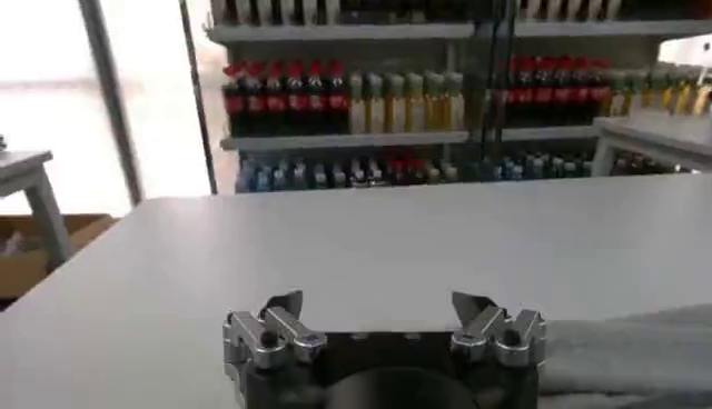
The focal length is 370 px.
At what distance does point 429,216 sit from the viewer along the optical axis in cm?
50.2

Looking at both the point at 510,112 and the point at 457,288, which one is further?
the point at 510,112

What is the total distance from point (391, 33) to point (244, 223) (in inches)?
38.72

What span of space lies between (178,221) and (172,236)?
47 millimetres

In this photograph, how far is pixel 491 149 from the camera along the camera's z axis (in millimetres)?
1287

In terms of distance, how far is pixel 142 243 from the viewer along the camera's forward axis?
0.438 metres

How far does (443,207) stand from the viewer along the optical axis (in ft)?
1.736

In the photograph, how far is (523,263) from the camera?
38.7 cm

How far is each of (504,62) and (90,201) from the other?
2.188m

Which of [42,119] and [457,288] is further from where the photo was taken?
[42,119]

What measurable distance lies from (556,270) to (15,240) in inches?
94.90

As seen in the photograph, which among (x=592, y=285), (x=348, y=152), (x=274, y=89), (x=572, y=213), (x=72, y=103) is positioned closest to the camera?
(x=592, y=285)

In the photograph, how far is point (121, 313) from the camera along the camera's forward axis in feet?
1.047

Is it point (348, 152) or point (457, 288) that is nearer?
point (457, 288)

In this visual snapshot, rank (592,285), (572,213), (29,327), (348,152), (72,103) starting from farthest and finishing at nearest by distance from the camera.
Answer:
(72,103), (348,152), (572,213), (592,285), (29,327)

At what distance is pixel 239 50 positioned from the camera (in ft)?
4.980

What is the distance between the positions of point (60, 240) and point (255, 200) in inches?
30.30

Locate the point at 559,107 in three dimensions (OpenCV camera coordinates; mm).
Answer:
(759, -384, 1372)

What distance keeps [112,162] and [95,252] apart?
6.134ft

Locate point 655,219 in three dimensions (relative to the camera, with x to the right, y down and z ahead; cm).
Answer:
(39.6, 1.3, 48.2)

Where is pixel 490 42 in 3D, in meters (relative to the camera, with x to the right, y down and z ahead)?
(0.420, -0.526, 1.152)

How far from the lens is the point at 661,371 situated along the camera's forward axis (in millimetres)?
237

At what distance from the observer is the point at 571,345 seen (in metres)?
0.259
